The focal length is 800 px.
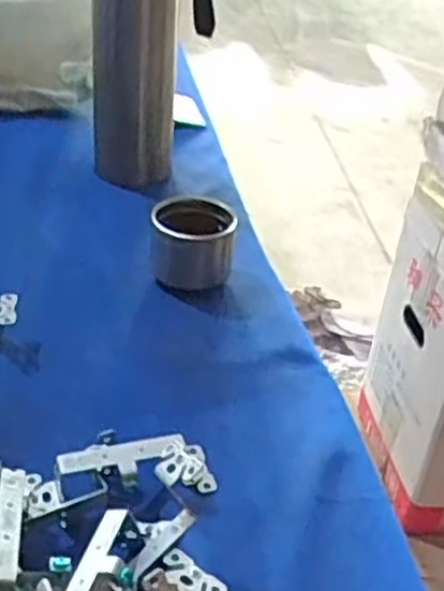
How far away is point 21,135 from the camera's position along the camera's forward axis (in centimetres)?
82.0

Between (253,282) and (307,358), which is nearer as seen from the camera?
(307,358)

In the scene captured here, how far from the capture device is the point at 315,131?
2.837m

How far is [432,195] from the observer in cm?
111.7

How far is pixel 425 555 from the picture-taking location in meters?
1.151

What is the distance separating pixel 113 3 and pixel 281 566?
470mm

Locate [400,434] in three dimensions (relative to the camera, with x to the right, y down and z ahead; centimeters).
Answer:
(26.8, 21.0, 120.9)

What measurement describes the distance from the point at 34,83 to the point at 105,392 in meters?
0.451

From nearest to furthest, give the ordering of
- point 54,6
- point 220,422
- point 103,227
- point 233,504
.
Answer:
1. point 233,504
2. point 220,422
3. point 103,227
4. point 54,6

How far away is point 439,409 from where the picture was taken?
1099 mm

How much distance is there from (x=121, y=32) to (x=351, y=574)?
0.479 m

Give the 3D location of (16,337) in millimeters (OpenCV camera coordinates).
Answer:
(-138, 28, 529)

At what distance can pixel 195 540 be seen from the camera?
41.7cm

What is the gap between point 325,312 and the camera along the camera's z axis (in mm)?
1849

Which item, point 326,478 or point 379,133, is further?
point 379,133

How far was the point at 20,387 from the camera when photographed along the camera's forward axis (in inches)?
19.72

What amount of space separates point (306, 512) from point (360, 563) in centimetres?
4.0

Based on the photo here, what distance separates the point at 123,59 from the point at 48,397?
33.5 cm

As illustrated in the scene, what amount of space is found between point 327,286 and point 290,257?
164 mm

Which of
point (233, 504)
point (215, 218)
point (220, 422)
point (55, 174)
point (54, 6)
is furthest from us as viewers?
point (54, 6)

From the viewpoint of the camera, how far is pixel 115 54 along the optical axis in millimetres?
698

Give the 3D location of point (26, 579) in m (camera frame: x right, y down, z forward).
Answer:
(-0.093, 0.135, 0.367)

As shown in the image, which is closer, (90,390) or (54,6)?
(90,390)
